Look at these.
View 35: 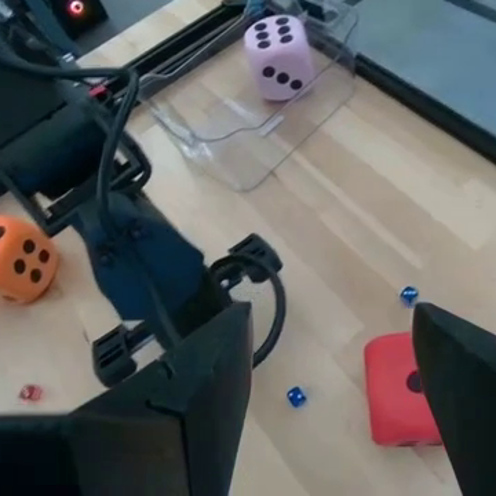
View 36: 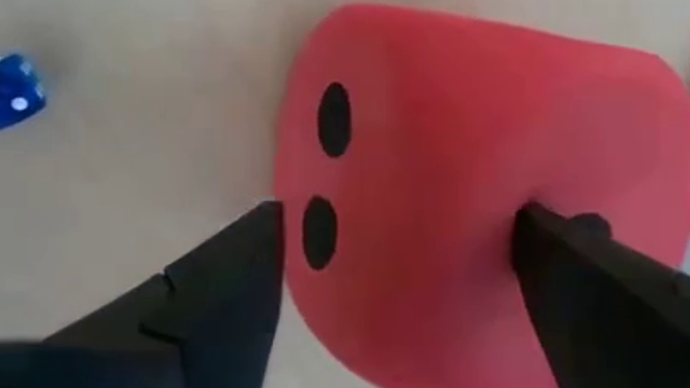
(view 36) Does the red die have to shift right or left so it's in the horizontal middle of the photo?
left
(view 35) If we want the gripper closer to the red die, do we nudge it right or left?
right
